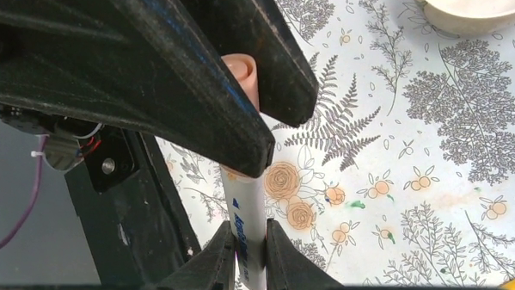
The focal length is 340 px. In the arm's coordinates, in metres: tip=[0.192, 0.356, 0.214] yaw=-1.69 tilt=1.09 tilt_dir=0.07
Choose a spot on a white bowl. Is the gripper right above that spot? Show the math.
White bowl: at (464, 3)
Where the gripper would land: (322, 238)
Offset right in the image ≈ 0.138 m
Offset up in the image ≈ 0.208 m
Image right, in the arm's axes = (cos(yaw), sin(yaw)) = (cos(-1.69), sin(-1.69)) = (-0.119, -0.993)
Image up, in the arm's axes = (-sin(yaw), cos(yaw)) = (0.993, -0.119)
Move = offset right × image right + offset up × image up = 0.138 × (-0.119, -0.993) + 0.208 × (0.993, -0.119) = (0.190, -0.162) m
Goal = tip + move = (0.192, 0.356) + (0.190, -0.162) = (0.382, 0.194) m
Distance to move = √(0.190² + (-0.162)²) = 0.250 m
Lined up (within 0.02 m)? 0.250 ≥ 0.02, so no
